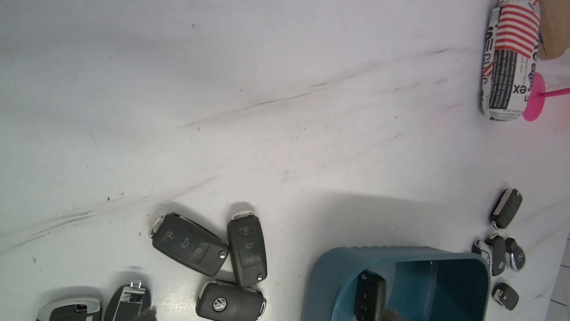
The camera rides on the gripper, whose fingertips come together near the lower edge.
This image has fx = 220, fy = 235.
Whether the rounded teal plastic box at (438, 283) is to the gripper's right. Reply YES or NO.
YES.

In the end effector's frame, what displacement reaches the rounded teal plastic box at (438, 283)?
25.8 centimetres to the right; 16.7 centimetres down; 16.7 centimetres forward.

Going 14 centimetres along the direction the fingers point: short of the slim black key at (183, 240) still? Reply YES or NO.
NO.

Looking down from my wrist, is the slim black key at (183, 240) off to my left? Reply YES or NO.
YES.

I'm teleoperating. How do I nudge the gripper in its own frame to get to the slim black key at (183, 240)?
6.6 centimetres to the left; 3.3 centimetres down; 9.1 centimetres forward.

